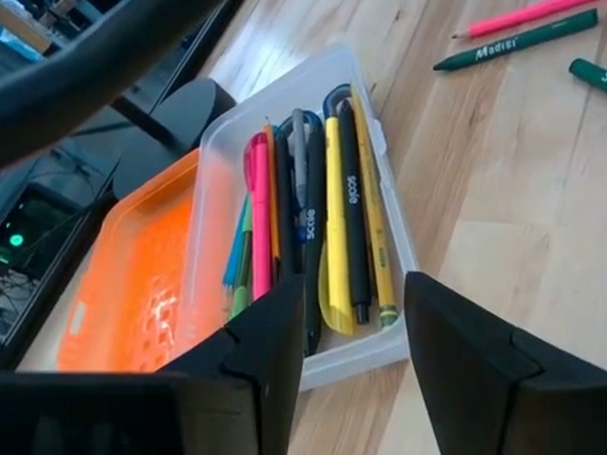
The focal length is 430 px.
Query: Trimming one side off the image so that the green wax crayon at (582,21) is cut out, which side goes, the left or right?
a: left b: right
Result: b
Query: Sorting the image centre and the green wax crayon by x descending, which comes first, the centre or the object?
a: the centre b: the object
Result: b
